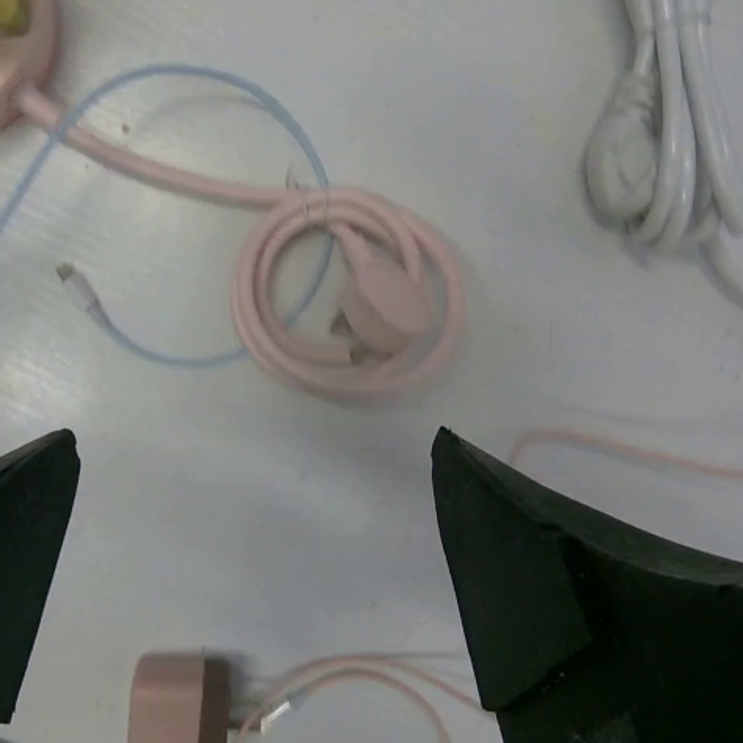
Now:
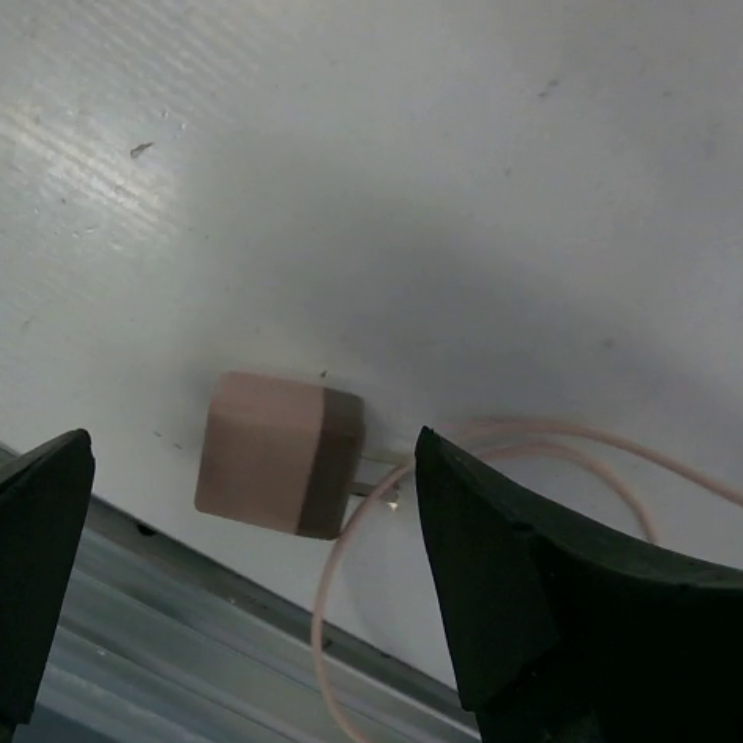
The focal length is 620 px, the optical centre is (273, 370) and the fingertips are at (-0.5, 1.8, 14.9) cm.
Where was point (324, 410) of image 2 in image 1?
[204, 677]
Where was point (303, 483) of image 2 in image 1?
[195, 732]
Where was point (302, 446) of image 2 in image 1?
[192, 708]
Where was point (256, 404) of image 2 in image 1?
[161, 682]
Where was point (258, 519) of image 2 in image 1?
out of view
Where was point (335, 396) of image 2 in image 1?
[211, 664]
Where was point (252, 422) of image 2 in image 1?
[159, 695]
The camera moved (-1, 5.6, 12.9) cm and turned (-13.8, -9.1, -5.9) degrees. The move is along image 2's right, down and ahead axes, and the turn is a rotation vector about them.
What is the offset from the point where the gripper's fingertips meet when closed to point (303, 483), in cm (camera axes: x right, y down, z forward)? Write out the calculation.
Same point in image 1: (195, 732)
Lens distortion: small
With the camera's turn undone = (195, 732) rotated by (13.8, 9.1, 5.9) degrees = (271, 547)
Disparity in y = 547 - 483 = 64 px
Pixels from centre = 547 - 370 = 177 px
Depth = (focal length * move down - pixels from centre * move ahead) / disparity = (620 * 5.6 - 177 * 12.9) / 64 = (3472 - 2283.3) / 64 = 1188.7 / 64 = 18.6 cm
Right of the camera = (x - centre x) * depth / focal length = (303 - 273) * 18.6 / 620 = 0.9 cm
Down from the camera = (y - centre y) * depth / focal length = (483 - 370) * 18.6 / 620 = 3.4 cm
Offset = (right, down, depth) - fingertips = (0.9, 3.4, 18.6) - (-0.5, 1.8, 14.9) = (1.4, 1.6, 3.7) cm
Between the fingers? no
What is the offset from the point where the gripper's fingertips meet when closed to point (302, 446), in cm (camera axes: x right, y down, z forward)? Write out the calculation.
Same point in image 1: (192, 708)
Lens distortion: small
With the camera's turn undone = (192, 708) rotated by (13.8, 9.1, 5.9) degrees = (270, 527)
Disparity in y = 527 - 446 = 81 px
Pixels from centre = 527 - 370 = 157 px
Depth = (focal length * move down - pixels from centre * move ahead) / disparity = (620 * 5.6 - 157 * 12.9) / 81 = (3472 - 2025.3) / 81 = 1446.7 / 81 = 17.9 cm
Right of the camera = (x - centre x) * depth / focal length = (302 - 273) * 17.9 / 620 = 0.8 cm
Down from the camera = (y - centre y) * depth / focal length = (446 - 370) * 17.9 / 620 = 2.2 cm
Offset = (right, down, depth) - fingertips = (0.8, 2.2, 17.9) - (-0.5, 1.8, 14.9) = (1.3, 0.4, 3.0) cm
Between the fingers? no
